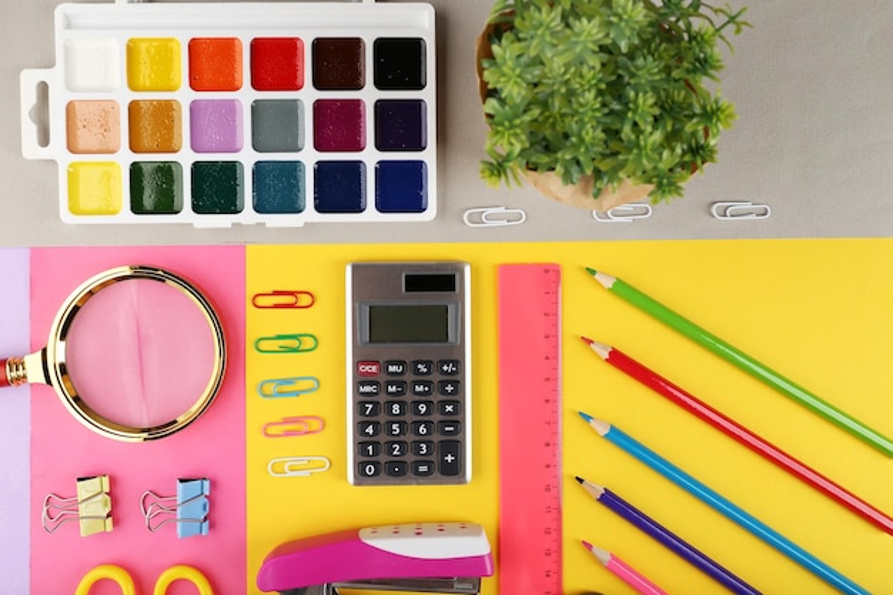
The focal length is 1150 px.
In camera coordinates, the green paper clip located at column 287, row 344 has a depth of 0.568 m.
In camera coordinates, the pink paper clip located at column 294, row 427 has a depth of 0.568 m.
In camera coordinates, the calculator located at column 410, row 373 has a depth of 0.558 m.
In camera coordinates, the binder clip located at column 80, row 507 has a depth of 0.560 m.
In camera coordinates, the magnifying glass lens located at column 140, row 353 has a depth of 0.560 m.
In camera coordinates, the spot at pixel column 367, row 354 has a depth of 0.559 m.
